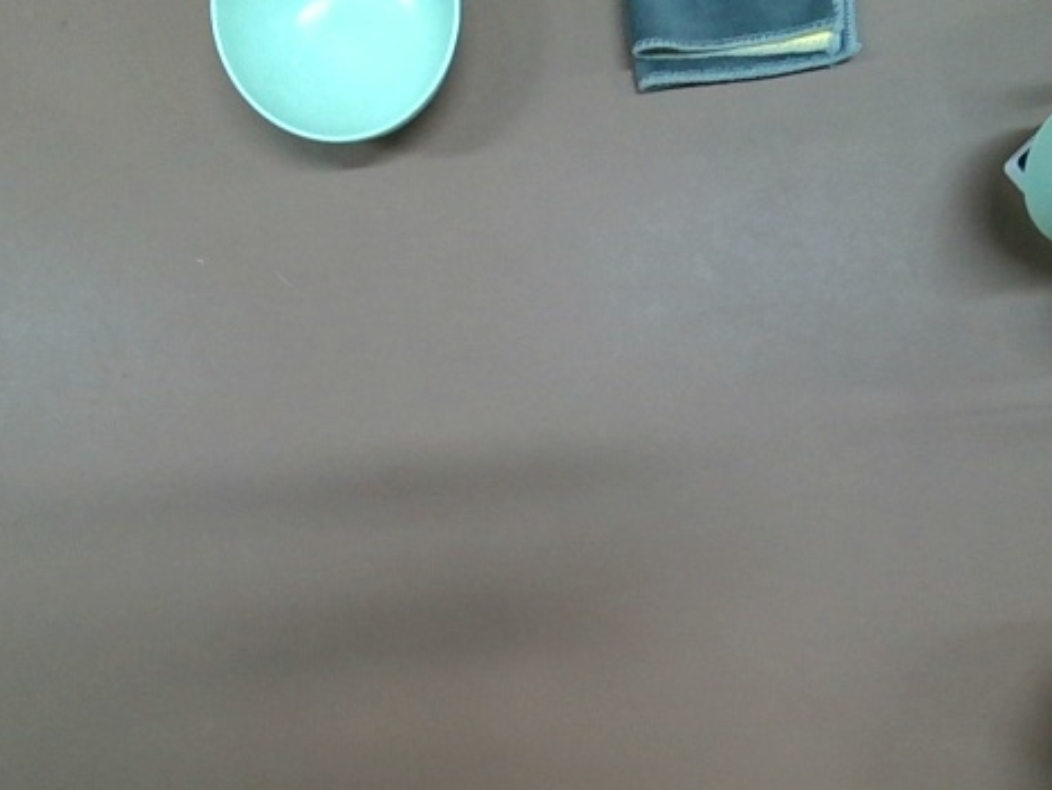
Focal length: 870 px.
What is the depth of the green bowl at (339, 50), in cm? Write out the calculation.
Physical size ≈ 13.0 cm
Opposite edges: (220, 54), (453, 54)
Size in pixels = 453 − 220 = 233 px
Depth = focal length × physical size ÷ size in pixels = 870 × 13.0 ÷ 233 = 48.5 cm
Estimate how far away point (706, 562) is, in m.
0.55
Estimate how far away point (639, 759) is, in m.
0.57
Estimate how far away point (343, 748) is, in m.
0.59
